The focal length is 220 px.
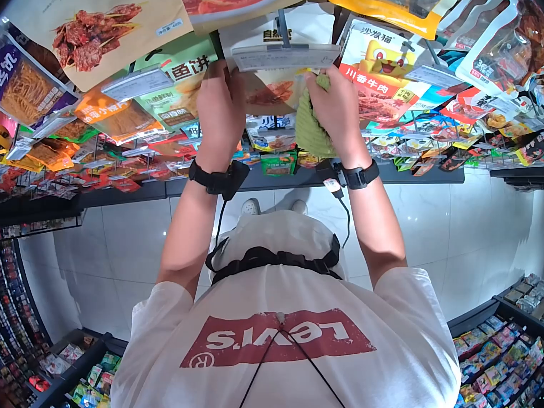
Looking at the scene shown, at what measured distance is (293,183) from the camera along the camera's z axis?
138.9cm

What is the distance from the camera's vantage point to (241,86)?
296mm

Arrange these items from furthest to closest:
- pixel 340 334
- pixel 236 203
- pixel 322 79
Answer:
pixel 236 203 > pixel 322 79 > pixel 340 334

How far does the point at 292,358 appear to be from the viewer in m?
0.18

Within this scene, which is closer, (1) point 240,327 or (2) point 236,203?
(1) point 240,327

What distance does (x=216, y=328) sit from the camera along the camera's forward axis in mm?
235

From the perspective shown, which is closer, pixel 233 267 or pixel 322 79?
pixel 322 79

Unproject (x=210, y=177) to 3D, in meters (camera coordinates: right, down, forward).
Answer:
(-0.092, -0.039, 0.321)

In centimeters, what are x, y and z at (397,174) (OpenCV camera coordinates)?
(88.5, -21.4, 136.9)

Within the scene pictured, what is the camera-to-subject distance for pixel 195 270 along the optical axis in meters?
0.38

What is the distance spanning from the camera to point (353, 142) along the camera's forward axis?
0.31 metres

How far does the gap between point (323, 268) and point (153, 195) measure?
1.49 m

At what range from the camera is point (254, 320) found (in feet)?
0.80

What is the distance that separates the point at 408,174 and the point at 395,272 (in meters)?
1.31

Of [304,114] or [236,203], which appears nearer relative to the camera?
[304,114]

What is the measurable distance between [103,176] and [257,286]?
1.24m

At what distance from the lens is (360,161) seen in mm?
319

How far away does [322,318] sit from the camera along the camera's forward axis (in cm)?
23.9

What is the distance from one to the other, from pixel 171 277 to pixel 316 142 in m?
0.37

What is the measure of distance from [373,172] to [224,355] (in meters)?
0.33

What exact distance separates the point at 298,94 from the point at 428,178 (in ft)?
4.61

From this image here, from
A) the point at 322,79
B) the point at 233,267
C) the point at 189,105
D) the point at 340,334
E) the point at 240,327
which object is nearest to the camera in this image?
the point at 340,334

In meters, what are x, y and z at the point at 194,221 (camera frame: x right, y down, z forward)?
(-0.127, 0.028, 0.343)
